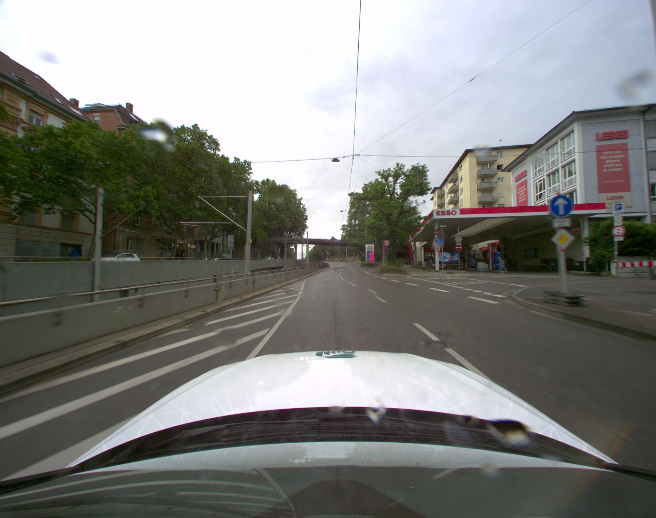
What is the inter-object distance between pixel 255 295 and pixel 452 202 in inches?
2421

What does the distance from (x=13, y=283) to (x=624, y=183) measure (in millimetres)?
45103

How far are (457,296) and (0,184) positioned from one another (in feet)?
108

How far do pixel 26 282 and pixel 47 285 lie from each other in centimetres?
71

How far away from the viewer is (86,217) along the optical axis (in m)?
29.5

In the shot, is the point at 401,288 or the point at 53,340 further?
the point at 401,288

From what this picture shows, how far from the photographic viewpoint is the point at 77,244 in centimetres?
2822

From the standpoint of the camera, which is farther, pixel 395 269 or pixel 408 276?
pixel 395 269

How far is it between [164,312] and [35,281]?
9032 mm

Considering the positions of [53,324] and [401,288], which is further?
[401,288]

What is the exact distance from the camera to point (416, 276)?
21.1 m

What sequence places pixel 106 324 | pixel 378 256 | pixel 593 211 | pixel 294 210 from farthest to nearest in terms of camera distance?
pixel 294 210 > pixel 378 256 > pixel 593 211 > pixel 106 324

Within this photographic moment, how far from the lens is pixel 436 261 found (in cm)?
2579

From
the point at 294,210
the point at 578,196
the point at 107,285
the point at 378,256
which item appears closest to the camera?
the point at 107,285

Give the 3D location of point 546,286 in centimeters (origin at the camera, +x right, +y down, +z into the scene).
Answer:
(909, 122, 1042)

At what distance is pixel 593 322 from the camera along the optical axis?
16.2 ft

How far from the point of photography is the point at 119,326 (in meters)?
4.96

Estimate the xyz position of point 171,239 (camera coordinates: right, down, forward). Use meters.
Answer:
(-27.25, -3.04, 41.54)

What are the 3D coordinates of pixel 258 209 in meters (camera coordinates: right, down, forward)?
(-16.19, -10.53, 53.86)

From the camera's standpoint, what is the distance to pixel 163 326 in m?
5.51

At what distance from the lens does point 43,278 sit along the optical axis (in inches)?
411

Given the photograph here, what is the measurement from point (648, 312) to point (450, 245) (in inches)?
1959

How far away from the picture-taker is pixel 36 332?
12.1ft
